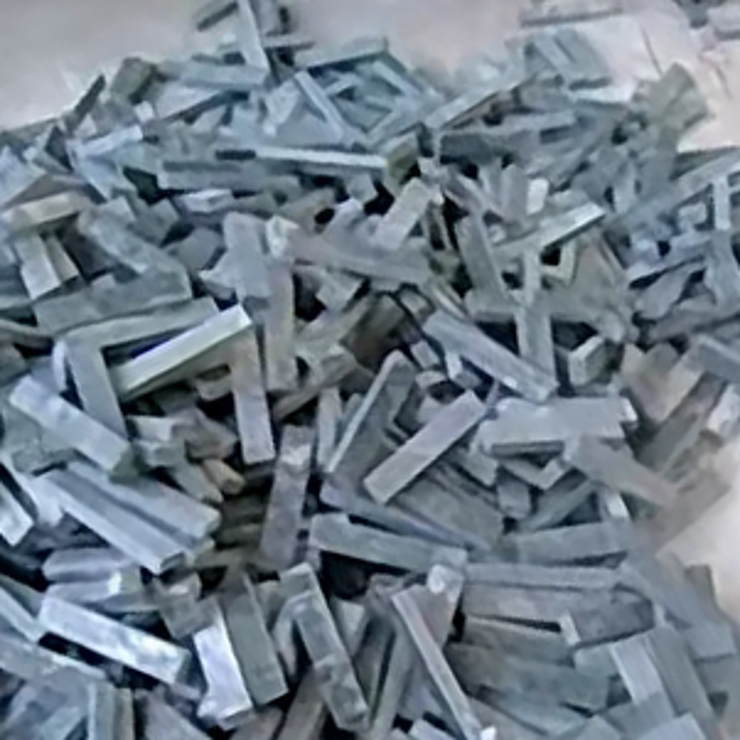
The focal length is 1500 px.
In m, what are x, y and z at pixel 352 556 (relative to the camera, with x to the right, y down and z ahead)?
(-0.007, 0.074, 0.589)

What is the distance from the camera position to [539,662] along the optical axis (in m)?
0.57

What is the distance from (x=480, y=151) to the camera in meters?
0.81

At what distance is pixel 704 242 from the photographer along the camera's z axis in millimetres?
731

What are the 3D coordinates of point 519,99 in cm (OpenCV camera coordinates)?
(8.4, -15.0, 84.8)

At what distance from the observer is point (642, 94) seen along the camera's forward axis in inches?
34.17

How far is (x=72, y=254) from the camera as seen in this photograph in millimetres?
635

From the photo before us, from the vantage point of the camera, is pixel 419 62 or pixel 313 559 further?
pixel 419 62

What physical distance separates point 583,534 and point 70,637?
0.696 feet

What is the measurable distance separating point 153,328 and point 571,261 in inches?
9.53

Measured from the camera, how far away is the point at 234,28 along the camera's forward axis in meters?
0.92

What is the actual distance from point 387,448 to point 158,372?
0.10 meters

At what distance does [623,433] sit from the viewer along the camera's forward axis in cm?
63.1

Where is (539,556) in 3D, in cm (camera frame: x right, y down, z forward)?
(6.9, 7.6, 60.8)

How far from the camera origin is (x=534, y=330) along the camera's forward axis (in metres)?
0.64

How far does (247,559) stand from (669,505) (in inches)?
7.14

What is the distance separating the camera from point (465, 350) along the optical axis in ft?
2.10

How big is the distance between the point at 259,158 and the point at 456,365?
14.7cm

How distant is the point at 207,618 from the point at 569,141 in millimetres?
389
